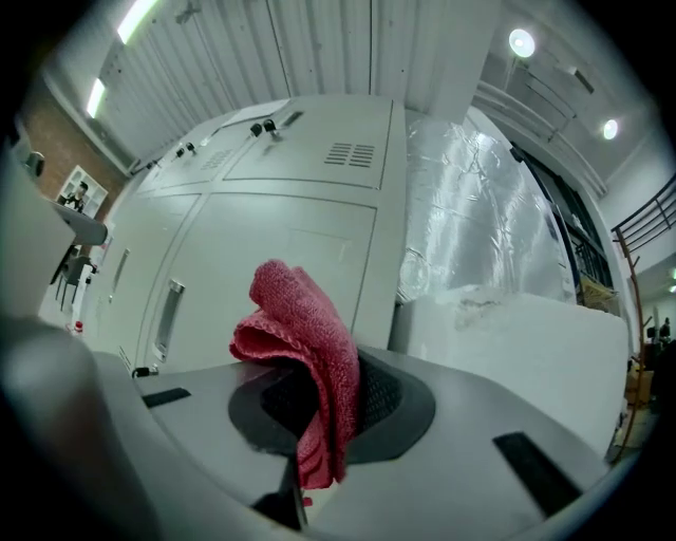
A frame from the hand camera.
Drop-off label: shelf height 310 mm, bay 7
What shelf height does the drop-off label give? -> The label gives a shelf height of 310 mm.
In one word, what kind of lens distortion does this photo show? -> Fisheye
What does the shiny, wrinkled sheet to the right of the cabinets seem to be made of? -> Silvery foil
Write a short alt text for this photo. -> A gripper holds a reddish-pink cloth in front of pale cabinets in a large indoor space.
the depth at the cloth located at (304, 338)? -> 2.6 in
